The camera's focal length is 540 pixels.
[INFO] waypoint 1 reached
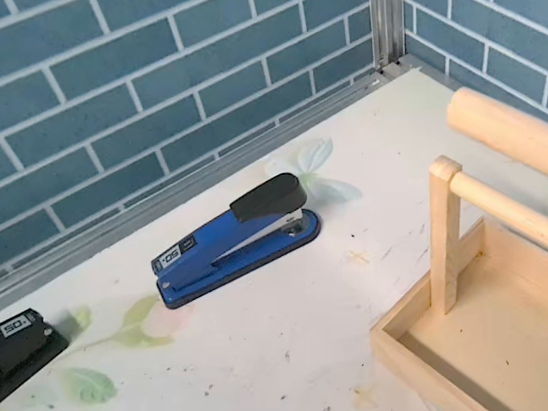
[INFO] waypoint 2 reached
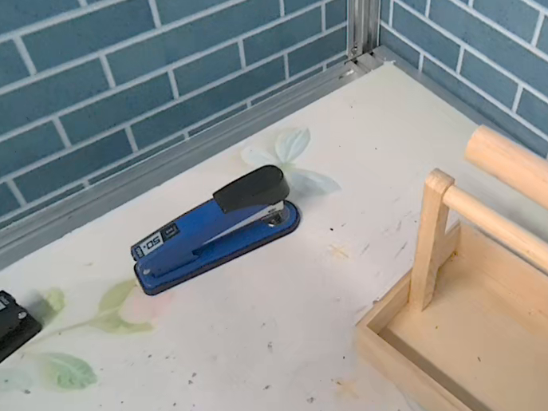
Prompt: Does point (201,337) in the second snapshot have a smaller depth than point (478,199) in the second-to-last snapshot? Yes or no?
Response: No.

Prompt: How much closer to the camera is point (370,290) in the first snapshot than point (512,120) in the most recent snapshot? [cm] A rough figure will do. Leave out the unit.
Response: 15

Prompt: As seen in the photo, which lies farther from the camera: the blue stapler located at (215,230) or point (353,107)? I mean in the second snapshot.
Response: point (353,107)

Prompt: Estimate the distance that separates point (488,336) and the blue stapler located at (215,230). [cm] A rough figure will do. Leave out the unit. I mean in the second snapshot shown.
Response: 26

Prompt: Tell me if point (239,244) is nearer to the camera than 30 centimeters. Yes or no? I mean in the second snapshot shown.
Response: No.

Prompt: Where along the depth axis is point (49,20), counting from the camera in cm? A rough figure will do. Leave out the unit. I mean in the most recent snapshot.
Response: 55

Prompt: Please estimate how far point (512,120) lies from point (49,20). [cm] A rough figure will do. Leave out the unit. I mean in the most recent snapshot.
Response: 49

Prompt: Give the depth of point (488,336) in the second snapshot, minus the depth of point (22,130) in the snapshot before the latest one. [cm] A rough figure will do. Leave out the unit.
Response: -14

